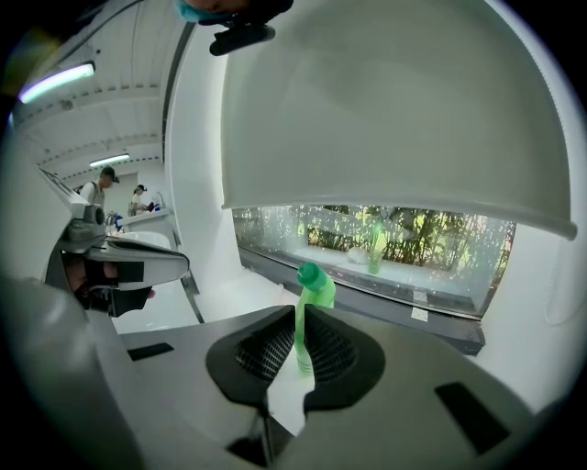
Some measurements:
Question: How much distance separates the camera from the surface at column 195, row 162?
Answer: 404 mm

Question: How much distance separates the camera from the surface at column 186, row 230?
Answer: 428 mm

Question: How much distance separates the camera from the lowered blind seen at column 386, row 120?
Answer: 127 mm

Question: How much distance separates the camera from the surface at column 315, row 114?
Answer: 184 mm

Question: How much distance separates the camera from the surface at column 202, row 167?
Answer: 424 mm

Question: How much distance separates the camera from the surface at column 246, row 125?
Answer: 302 mm

